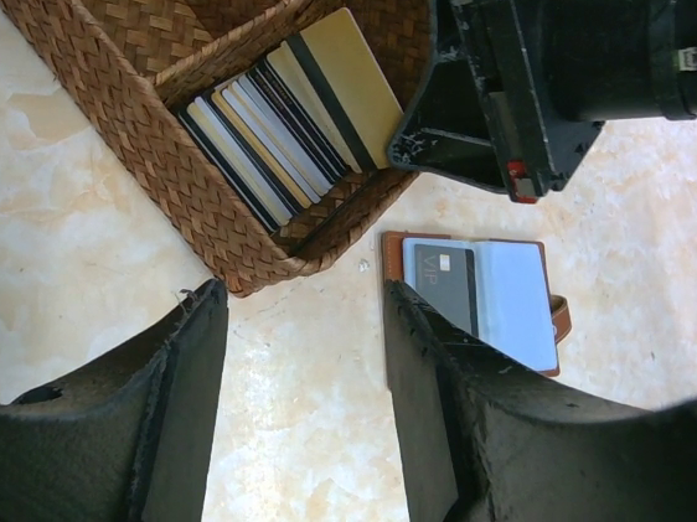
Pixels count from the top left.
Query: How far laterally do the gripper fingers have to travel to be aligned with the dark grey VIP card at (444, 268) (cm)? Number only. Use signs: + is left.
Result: -9.5
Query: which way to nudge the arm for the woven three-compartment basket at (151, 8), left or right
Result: left
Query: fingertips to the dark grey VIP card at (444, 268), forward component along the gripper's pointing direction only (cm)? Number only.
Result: 13.2
